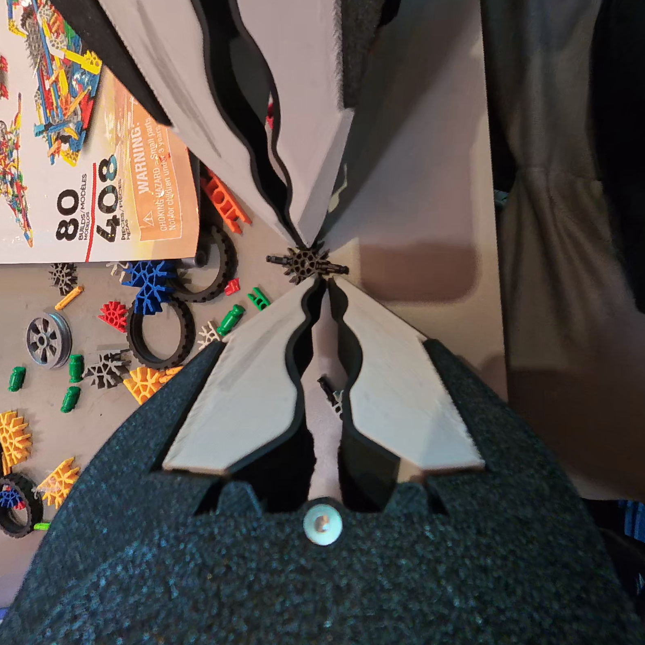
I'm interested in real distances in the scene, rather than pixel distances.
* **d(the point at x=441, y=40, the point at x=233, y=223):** 11.9 cm
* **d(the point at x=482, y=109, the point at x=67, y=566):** 17.5 cm
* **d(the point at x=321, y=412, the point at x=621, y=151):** 20.9 cm
